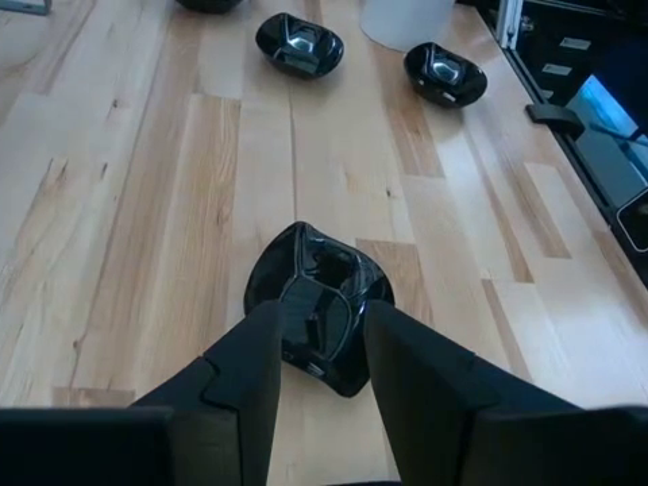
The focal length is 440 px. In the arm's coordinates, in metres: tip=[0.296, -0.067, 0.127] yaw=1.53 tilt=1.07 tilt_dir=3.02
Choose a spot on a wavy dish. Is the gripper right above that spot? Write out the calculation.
Wavy dish: pixel (316, 304)
Where the gripper would land: (271, 469)
Offset right in the picture ≈ 0.019 m
Offset up in the picture ≈ 0.073 m
Picture right, in the arm's axes = (cos(yaw), sin(yaw)) = (cos(1.53), sin(1.53)) = (0.041, 0.999)
Picture up, in the arm's axes = (-sin(yaw), cos(yaw)) = (-0.999, 0.041)
Move = offset right · picture right + offset up · picture up = 0.019 · (0.041, 0.999) + 0.073 · (-0.999, 0.041) = (-0.072, 0.022) m
Goal = tip + move = (0.296, -0.067) + (-0.072, 0.022) = (0.224, -0.045) m
Distance to move = √((-0.072)² + 0.022²) = 0.075 m
Lined up (within 0.02 m)? 0.075 ≥ 0.02, so no
